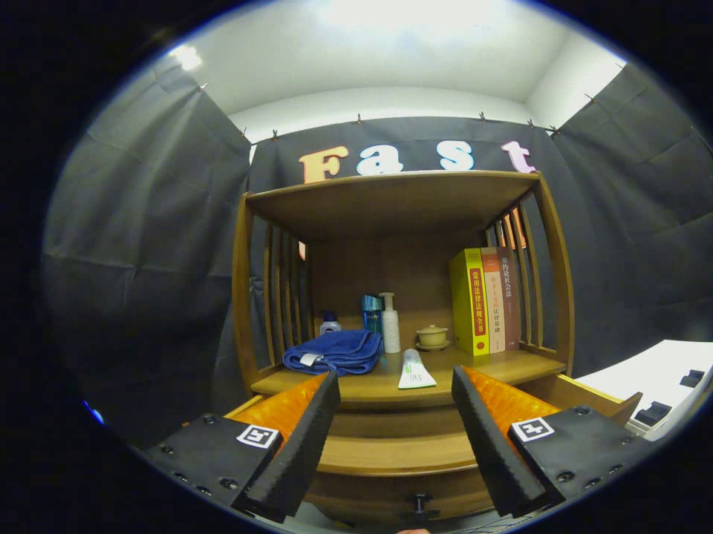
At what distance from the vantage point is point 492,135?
104.5cm

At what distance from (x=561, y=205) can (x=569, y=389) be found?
113.8 cm

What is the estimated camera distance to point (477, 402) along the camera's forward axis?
0.088 metres

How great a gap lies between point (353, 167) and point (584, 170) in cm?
142.4

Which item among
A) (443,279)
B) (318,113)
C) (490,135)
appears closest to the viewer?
(443,279)

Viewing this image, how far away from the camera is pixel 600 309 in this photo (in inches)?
28.23

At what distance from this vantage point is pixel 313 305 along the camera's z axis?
765mm

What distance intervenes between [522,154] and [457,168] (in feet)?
1.537

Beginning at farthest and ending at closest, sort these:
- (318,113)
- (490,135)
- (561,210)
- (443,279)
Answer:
(318,113), (490,135), (561,210), (443,279)

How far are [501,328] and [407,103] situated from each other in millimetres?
1600

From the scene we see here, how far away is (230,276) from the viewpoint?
3.157ft

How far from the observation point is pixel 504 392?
89 millimetres

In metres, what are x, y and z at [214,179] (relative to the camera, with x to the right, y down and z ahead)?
(-0.682, -0.469, 0.925)

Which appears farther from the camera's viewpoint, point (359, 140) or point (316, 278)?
point (359, 140)

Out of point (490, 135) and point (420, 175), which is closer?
point (420, 175)

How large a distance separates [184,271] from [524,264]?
1.064m

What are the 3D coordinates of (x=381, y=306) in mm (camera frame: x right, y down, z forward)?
(70, 132, 693)

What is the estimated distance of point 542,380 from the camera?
0.321 metres

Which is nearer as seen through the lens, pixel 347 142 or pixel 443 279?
pixel 443 279

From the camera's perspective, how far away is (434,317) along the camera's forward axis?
2.287ft

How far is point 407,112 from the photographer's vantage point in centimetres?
120.1

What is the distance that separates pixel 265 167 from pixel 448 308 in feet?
4.025

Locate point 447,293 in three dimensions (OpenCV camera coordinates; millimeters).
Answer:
(277, 92, 704)
